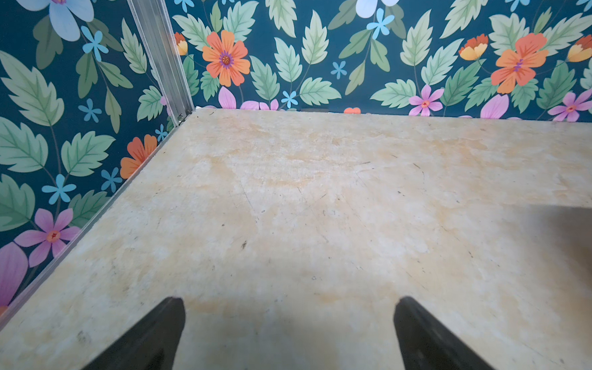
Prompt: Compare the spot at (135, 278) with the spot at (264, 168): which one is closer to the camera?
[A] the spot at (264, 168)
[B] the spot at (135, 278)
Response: B

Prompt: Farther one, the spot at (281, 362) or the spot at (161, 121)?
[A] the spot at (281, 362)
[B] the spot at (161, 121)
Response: B

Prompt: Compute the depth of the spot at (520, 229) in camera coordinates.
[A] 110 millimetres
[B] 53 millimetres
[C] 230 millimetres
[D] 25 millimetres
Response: C

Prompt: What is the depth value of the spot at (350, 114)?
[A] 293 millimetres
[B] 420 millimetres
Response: B

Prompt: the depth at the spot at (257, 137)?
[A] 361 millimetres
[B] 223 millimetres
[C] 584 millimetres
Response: A

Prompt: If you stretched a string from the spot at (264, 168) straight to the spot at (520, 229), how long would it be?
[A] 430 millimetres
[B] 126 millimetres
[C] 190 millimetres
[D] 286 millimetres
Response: D

